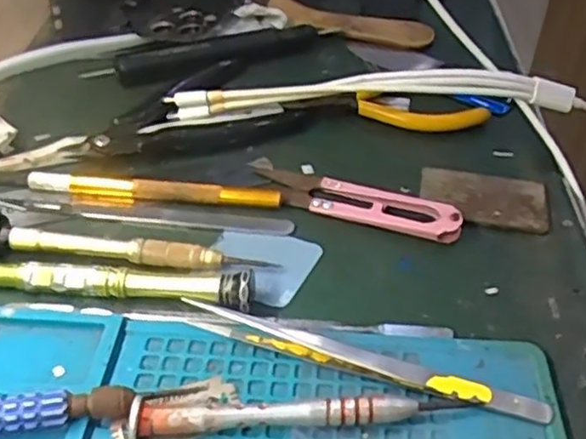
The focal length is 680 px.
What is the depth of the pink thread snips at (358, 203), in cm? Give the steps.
Edge pixels: (254, 171), (463, 219)
True size across the view ≈ 9.9 cm
Size in pixels = √((463 − 254)² + (219 − 171)²) = 214 px
Depth = focal length × true size / size in pixels = 680 × 9.9 / 214 = 31.5 cm
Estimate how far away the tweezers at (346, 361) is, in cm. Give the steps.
Edge pixels: (191, 305), (552, 417)
True size across the view ≈ 13.7 cm
Size in pixels = √((552 − 191)² + (417 − 305)²) = 378 px
Depth = focal length × true size / size in pixels = 680 × 13.7 / 378 = 24.6 cm
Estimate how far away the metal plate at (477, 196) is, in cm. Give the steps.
Edge pixels: (419, 191), (548, 209)
True size across the view ≈ 6.2 cm
Size in pixels = √((548 − 419)² + (209 − 191)²) = 130 px
Depth = focal length × true size / size in pixels = 680 × 6.2 / 130 = 32.4 cm
